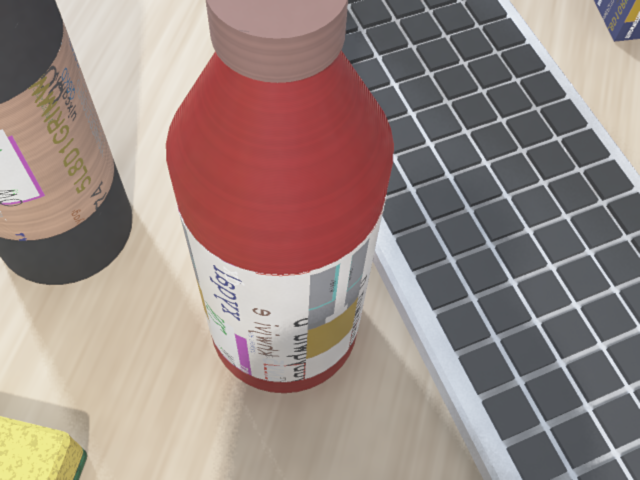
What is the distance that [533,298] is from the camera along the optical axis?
0.300 metres

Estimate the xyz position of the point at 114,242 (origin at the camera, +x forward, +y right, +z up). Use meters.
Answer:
(0.314, -0.088, -0.001)

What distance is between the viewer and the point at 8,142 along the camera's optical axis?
230mm

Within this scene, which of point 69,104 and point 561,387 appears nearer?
point 69,104

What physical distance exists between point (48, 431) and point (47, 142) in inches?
3.97

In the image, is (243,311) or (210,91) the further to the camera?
(243,311)

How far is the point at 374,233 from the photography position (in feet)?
0.701

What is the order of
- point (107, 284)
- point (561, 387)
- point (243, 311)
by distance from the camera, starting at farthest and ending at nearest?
point (107, 284)
point (561, 387)
point (243, 311)

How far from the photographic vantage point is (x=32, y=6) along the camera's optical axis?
0.206 meters

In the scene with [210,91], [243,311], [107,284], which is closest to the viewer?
[210,91]

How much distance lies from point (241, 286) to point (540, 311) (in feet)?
0.466

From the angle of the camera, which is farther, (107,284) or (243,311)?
(107,284)

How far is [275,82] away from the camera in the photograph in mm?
156

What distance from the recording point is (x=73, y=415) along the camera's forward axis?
288 millimetres

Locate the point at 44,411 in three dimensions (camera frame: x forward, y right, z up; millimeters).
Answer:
(288, -108, -67)

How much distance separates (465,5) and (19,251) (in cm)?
25.1

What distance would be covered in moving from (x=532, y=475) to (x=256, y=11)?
0.198 metres

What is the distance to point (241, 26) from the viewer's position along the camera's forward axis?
0.478 ft

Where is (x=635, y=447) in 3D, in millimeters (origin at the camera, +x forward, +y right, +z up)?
(275, 118, -78)

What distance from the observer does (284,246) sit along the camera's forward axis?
0.187 meters

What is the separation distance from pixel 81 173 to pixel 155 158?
0.084 meters

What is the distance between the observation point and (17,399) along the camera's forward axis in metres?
0.290

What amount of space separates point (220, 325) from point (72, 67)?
0.324 ft
